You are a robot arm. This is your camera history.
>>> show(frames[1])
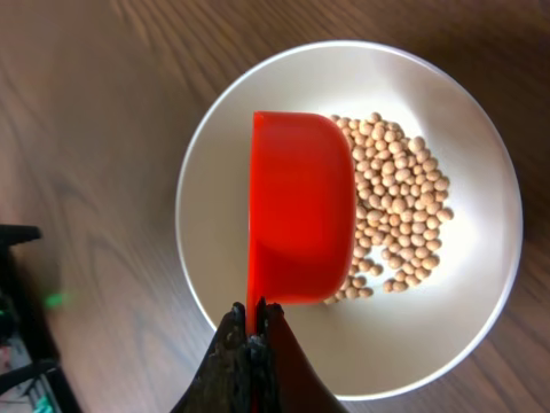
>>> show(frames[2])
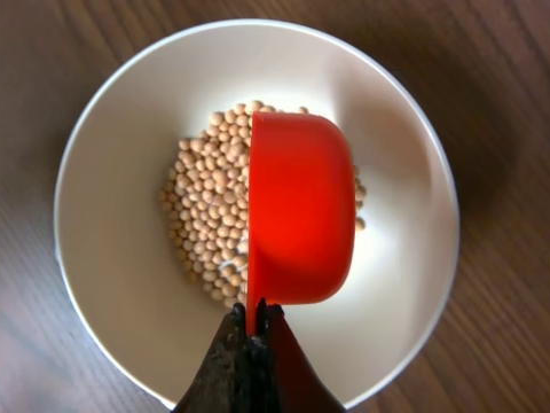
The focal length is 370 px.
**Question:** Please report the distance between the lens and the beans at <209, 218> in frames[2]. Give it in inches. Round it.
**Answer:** 8

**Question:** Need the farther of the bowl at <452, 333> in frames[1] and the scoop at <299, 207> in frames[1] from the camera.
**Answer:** bowl

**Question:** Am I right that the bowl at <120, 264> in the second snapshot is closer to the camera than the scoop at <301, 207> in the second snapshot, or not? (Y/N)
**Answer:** N

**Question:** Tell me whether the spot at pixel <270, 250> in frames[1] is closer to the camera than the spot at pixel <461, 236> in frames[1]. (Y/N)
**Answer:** Y

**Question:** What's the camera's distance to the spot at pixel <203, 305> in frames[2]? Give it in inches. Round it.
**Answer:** 8

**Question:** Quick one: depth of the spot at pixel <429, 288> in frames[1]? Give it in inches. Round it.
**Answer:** 8

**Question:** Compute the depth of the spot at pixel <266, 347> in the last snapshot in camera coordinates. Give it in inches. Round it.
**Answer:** 3

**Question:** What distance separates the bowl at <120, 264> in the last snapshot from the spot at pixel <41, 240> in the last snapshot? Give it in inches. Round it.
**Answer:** 5

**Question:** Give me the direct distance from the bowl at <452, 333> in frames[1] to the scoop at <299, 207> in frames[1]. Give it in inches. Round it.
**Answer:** 4

